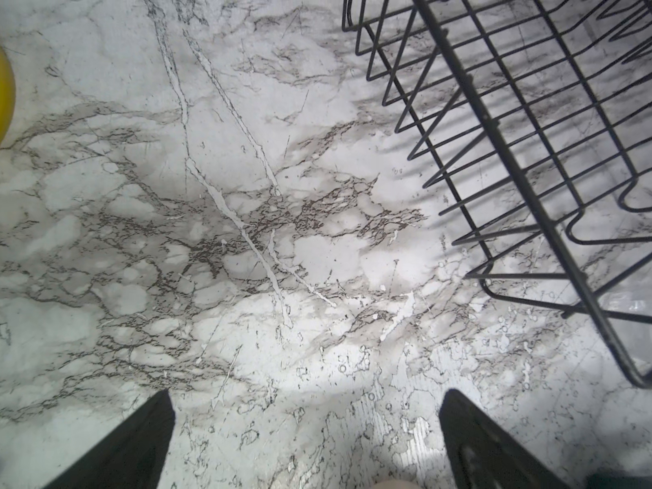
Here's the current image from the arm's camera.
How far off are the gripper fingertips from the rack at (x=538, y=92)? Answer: about 36.9 centimetres
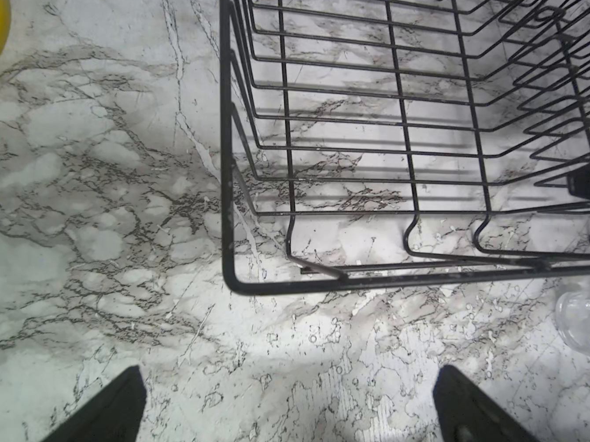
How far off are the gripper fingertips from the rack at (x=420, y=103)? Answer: about 28.6 centimetres
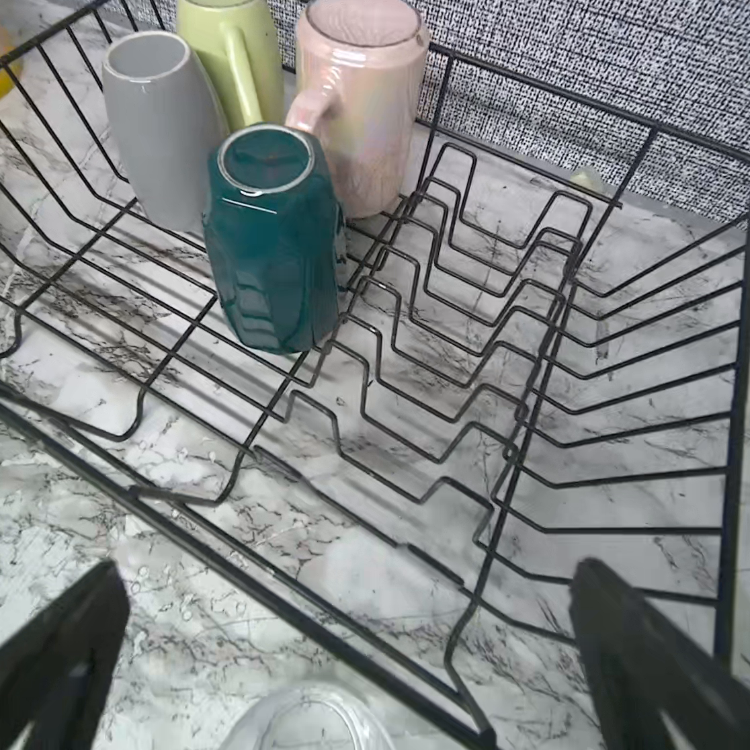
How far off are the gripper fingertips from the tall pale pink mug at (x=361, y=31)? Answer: about 28.0 centimetres
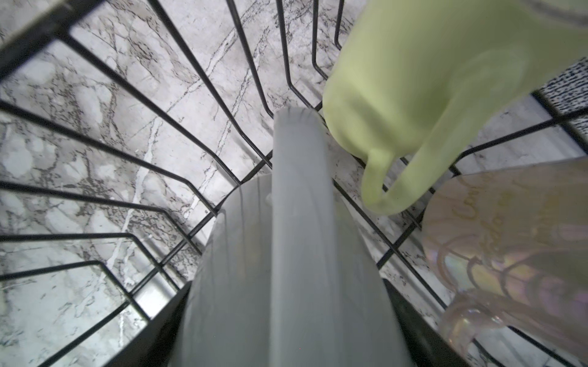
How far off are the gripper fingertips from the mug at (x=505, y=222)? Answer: about 11.3 centimetres
